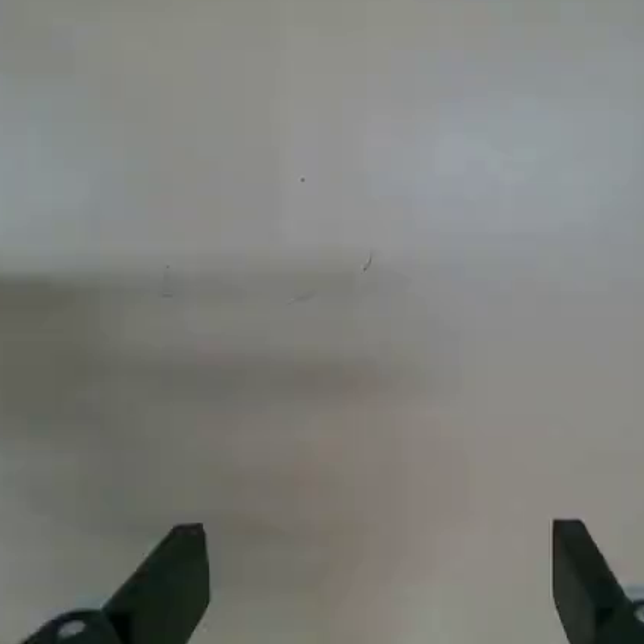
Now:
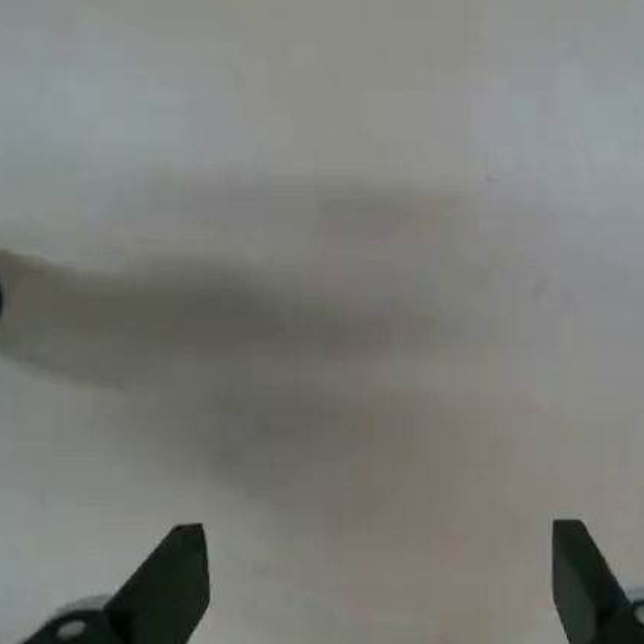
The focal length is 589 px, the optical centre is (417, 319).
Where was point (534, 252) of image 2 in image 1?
[337, 225]
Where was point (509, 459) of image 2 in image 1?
[344, 399]
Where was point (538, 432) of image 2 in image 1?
[363, 373]
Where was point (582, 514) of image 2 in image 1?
[410, 437]
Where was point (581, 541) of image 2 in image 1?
on the gripper
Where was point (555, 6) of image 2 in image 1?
[324, 36]
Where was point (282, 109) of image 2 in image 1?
[119, 130]
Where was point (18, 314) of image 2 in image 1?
out of view
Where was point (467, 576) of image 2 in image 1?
[325, 507]
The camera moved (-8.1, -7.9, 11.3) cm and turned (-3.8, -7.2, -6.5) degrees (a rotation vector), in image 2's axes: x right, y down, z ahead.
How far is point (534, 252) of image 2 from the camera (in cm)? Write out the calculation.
Match in image 1: (337, 225)
Lens distortion: small
Without the rotation = (337, 225) rotated by (3.8, 7.2, 6.5) degrees = (424, 181)
Shift in x = 424 - 534 = -110 px
Pixels from centre = 424 - 417 = 7 px
Depth = (focal length * move right - pixels from centre * move ahead) / shift = (589 * (-8.1) - 7 * 11.3) / (-110) = (-4770.9 - 79.1) / (-110) = -4850 / (-110) = 44.1 cm
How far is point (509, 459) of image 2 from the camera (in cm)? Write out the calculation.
Match in image 1: (344, 399)
Lens distortion: small
Without the rotation = (344, 399) rotated by (3.8, 7.2, 6.5) degrees = (412, 355)
Shift in y = 355 - 459 = -104 px
Pixels from centre = 355 - 319 = 36 px
Depth = (focal length * move down - pixels from centre * move ahead) / shift = (589 * (-7.9) - 36 * 11.3) / (-104) = (-4653.1 - 406.8) / (-104) = -5059.9 / (-104) = 48.7 cm
